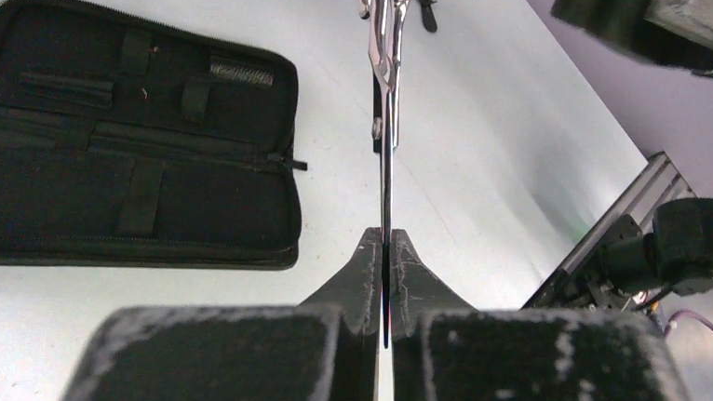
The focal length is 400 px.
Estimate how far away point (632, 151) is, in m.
0.645
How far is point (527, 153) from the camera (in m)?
0.522
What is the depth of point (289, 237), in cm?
29.9
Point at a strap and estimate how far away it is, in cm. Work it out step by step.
Location: (139, 207)
Edge pixels: (127, 195), (157, 201)
Span in pixels = √((157 − 127)² + (201 − 195)²) = 31 px
Real span ≈ 2.0 cm
Distance = focal length × real span / span in pixels = 400 × 2.0 / 31 = 25.8 cm
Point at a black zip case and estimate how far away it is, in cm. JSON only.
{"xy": [147, 109], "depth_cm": 31.5}
